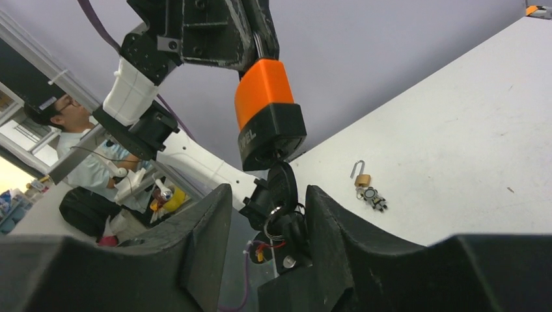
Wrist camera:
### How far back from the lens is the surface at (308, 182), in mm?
729 mm

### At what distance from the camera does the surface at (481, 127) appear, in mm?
540 mm

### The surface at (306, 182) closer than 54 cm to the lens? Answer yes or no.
no

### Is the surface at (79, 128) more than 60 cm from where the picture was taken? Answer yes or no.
yes

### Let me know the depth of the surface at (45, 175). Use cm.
238.1 cm

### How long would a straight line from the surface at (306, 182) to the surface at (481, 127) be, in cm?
39.0 cm

